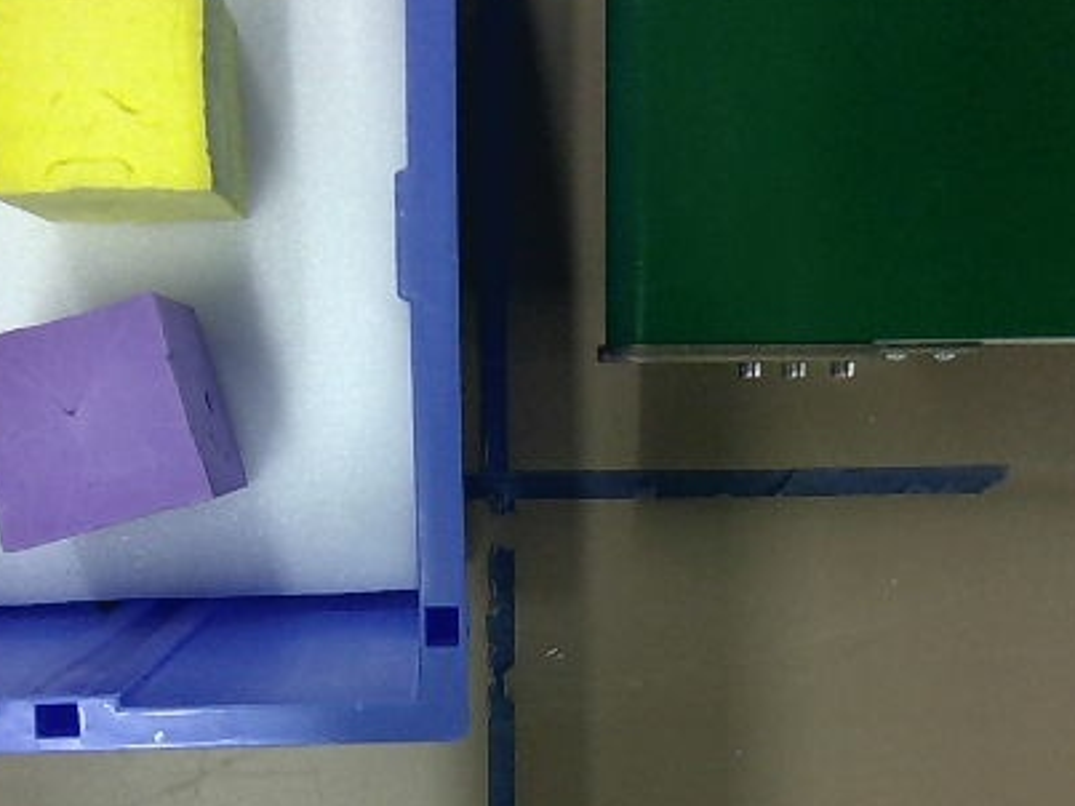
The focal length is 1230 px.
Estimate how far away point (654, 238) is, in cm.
35.4
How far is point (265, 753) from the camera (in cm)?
44.2
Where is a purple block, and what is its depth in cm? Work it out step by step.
Position in the image: (97, 409)
Edges: (71, 320), (124, 521)
Apparent span = sqrt((124 - 71)^2 + (521 - 320)^2) = 208 px
True span: about 5.5 cm
Depth = focal length * true span / apparent span = 1230 * 5.5 / 208 = 32.5 cm
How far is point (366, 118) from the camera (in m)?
0.381
